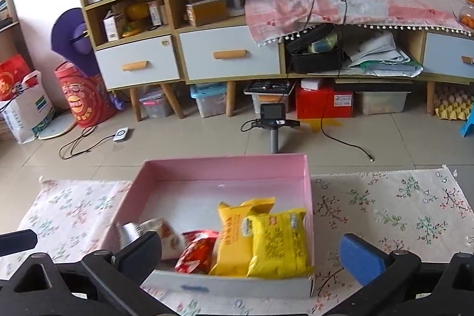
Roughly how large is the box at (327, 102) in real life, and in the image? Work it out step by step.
Physical size ≈ 23.0 cm
Opposite edges: (295, 102), (353, 103)
Size in pixels = √((353 − 295)² + (103 − 102)²) = 58 px
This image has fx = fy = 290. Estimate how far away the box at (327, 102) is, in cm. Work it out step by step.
Depth = focal length × physical size ÷ size in pixels = 290 × 23.0 ÷ 58 = 115.0 cm
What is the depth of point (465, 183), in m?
0.80
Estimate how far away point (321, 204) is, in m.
0.39
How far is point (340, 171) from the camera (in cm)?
91.7
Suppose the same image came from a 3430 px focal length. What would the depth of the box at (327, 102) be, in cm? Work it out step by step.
Depth = focal length × physical size ÷ size in pixels = 3430 × 23.0 ÷ 58 = 1360.2 cm
